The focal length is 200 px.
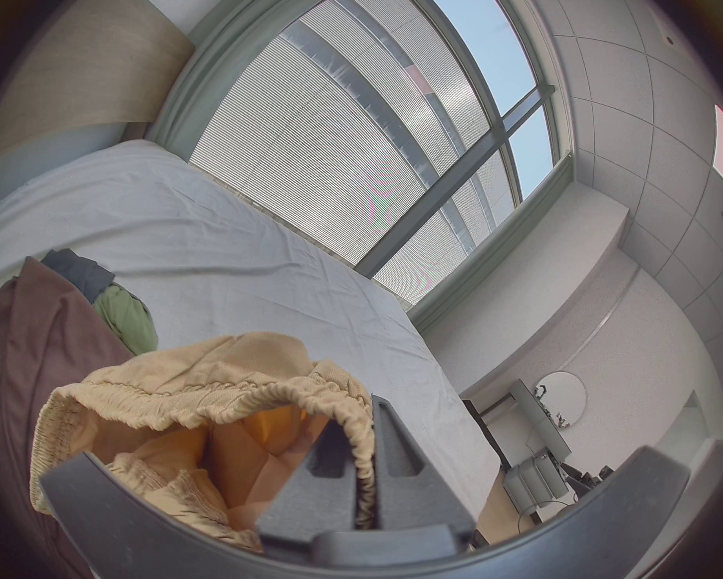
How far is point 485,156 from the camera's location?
1211mm

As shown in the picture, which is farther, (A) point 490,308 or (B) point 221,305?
(A) point 490,308

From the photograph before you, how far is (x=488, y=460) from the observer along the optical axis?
662 millimetres

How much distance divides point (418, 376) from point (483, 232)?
160.6 cm

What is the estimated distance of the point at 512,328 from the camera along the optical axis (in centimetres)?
160.5

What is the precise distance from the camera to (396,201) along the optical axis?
54.10 inches

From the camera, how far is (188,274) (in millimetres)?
360

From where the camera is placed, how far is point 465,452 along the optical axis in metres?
0.602

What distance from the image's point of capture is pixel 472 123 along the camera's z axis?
3.770ft

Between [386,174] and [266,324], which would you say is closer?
[266,324]

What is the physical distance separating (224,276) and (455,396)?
4.016ft

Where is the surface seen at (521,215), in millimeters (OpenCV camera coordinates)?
(1548, -721, 1594)

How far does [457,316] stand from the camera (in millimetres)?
2008

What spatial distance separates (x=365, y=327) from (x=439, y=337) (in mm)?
1484

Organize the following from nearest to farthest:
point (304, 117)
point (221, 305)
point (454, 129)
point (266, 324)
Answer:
point (221, 305)
point (266, 324)
point (304, 117)
point (454, 129)

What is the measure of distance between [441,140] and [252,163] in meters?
1.231

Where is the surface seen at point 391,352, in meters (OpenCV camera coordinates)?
(0.128, 0.271, 0.845)

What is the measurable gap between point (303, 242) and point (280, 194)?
321mm

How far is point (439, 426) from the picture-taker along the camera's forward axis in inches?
25.27

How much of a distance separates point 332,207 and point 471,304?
1660 mm

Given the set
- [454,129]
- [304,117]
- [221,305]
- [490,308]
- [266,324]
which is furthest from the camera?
[490,308]

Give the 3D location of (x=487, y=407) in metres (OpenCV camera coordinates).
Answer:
(1.462, 1.362, 1.915)

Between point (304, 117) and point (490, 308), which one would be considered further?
point (490, 308)
